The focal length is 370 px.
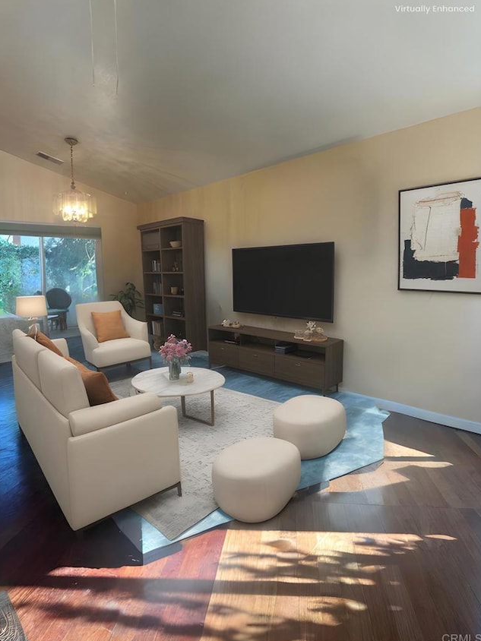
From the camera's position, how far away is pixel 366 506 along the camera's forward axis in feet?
7.52

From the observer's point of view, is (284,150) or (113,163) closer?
(284,150)

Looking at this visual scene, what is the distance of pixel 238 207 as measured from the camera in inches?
205

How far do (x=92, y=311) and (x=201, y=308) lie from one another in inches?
63.6

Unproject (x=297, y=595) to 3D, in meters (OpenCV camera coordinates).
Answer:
(0.26, 1.23, 1.68)

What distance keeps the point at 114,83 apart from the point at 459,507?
4.41 metres

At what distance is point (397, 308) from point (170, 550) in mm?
2905

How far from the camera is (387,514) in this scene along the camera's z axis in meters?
2.21

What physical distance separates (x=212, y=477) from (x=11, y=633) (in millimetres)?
1110

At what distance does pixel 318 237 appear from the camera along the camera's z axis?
4.30 metres

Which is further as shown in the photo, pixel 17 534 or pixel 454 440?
pixel 454 440

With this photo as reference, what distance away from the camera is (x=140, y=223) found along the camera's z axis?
7195 millimetres

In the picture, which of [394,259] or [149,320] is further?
[149,320]

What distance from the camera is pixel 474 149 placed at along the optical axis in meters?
3.09

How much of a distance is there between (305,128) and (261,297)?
200 cm

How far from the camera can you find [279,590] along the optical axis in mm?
1703

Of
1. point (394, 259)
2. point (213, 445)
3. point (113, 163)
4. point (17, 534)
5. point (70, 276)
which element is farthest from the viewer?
point (70, 276)

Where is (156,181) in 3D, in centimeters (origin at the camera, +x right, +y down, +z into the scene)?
(-133, -221, 594)

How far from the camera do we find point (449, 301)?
333cm

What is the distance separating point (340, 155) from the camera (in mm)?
3983

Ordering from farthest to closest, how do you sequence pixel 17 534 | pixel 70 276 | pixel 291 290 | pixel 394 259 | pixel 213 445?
1. pixel 70 276
2. pixel 291 290
3. pixel 394 259
4. pixel 213 445
5. pixel 17 534

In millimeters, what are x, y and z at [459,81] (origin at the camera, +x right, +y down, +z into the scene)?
(1652, -1804, 2822)

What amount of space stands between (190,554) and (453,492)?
1712 millimetres
